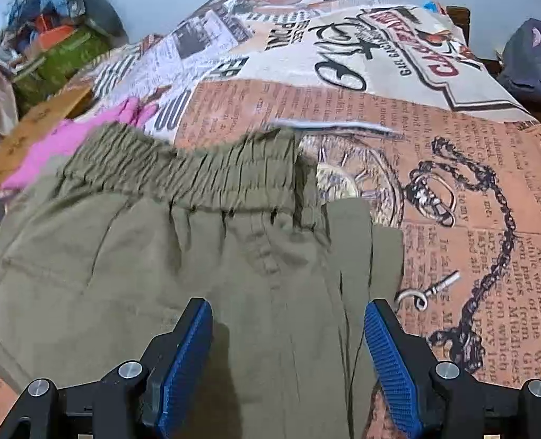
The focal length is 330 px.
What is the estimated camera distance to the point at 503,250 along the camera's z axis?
19.2cm

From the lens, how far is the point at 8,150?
70.8 cm

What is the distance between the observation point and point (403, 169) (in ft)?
0.84

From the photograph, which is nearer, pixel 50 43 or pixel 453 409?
pixel 453 409

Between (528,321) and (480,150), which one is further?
(480,150)

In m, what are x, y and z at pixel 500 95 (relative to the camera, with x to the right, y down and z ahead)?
(0.270, -0.150, 0.298)

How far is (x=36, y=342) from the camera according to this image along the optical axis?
117 millimetres

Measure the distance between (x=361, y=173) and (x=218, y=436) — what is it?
0.714 feet

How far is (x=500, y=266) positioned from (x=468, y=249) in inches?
1.08

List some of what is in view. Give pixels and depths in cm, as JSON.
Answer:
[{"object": "printed bedspread", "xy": [535, 221], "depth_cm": 20.1}]

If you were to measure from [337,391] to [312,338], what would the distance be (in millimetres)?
25

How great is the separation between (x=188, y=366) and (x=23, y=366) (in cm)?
10.4

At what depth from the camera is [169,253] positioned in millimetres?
148

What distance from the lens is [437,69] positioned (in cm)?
31.8

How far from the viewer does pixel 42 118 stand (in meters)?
0.77

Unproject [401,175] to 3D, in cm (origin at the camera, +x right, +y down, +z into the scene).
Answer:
(10.8, -3.7, 25.4)

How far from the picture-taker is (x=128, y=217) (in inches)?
6.20

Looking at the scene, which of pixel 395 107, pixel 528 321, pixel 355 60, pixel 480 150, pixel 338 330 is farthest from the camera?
pixel 355 60
